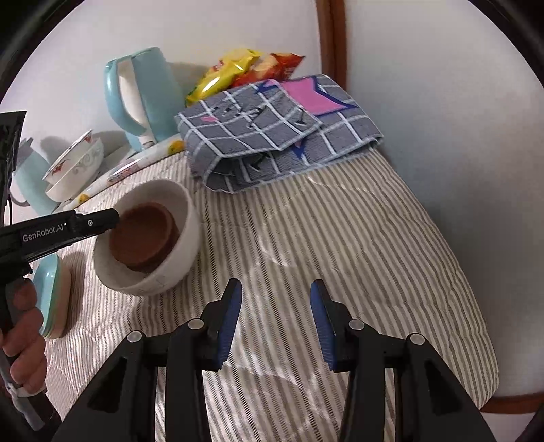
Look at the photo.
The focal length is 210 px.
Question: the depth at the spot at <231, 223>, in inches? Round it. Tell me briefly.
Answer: 9 inches from the camera.

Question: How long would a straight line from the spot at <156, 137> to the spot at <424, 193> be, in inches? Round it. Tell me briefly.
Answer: Approximately 20 inches.

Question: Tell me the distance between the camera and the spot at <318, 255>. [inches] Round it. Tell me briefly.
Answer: The spot at <318, 255> sits about 8 inches away.

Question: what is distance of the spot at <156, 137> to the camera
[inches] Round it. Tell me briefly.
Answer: Its depth is about 12 inches.

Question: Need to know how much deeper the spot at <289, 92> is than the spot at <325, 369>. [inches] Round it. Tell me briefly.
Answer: 5 inches behind.

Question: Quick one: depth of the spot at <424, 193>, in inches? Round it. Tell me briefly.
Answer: About 13 inches.

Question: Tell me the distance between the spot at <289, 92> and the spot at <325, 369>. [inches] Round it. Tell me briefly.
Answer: They're about 13 inches apart.

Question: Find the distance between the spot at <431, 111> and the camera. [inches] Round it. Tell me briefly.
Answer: The camera is 9 inches from the spot at <431, 111>.

